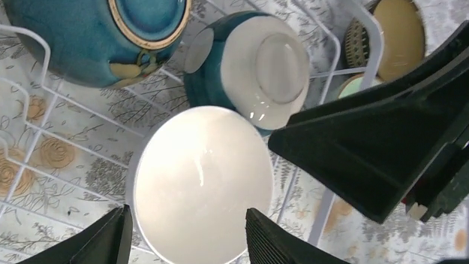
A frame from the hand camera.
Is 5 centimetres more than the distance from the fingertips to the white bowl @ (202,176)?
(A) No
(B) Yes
A
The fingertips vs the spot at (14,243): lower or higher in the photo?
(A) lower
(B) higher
B
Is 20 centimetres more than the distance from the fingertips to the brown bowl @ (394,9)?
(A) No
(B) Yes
A
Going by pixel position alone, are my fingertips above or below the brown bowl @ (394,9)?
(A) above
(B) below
B
